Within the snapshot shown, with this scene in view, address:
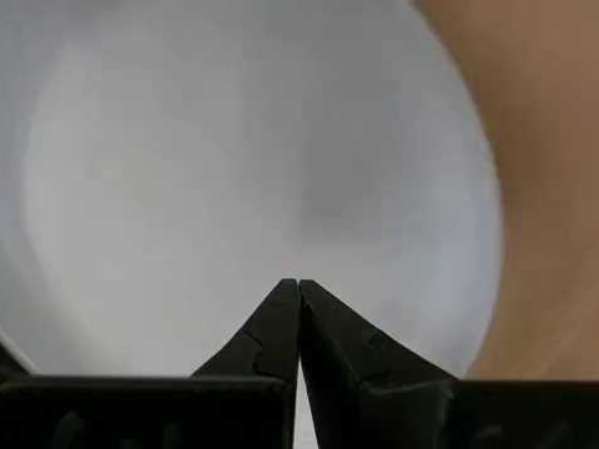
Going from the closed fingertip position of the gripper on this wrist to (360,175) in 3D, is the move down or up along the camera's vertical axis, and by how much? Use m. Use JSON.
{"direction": "up", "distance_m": 0.034}

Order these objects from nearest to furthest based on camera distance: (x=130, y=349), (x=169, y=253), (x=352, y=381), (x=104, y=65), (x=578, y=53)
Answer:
1. (x=352, y=381)
2. (x=578, y=53)
3. (x=104, y=65)
4. (x=169, y=253)
5. (x=130, y=349)

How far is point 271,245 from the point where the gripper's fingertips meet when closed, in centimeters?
2.5

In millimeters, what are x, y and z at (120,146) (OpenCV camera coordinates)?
(-58, -25, 126)

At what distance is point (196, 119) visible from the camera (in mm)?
117

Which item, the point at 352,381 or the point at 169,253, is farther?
the point at 169,253

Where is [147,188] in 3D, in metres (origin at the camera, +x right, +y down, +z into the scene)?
(-0.050, -0.012, 0.130)

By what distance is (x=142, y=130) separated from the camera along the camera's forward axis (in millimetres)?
122

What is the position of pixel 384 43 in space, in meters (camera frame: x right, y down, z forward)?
(0.020, -0.043, 0.097)

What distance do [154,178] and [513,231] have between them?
0.348 ft

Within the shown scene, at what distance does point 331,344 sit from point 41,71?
0.119 m

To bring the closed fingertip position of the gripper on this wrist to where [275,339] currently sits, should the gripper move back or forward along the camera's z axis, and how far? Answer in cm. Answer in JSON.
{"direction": "back", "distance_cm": 4.0}

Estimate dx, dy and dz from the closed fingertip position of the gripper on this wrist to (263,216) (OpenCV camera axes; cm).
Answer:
(-1.2, -2.2, 1.6)

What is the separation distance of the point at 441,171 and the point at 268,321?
0.060 meters

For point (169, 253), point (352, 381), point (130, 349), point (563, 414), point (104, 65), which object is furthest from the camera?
point (130, 349)

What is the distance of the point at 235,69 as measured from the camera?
109 mm

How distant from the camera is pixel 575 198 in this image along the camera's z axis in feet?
0.339

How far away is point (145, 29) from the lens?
10.8 centimetres

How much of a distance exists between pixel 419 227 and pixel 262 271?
2.01 inches

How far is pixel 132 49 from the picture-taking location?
0.111 m

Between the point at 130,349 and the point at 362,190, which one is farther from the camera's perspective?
the point at 130,349

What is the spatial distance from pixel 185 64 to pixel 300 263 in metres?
0.068

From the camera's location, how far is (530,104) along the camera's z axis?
0.317ft

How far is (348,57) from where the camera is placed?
0.101 meters

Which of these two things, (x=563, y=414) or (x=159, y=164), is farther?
(x=159, y=164)

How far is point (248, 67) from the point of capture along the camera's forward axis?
108 millimetres
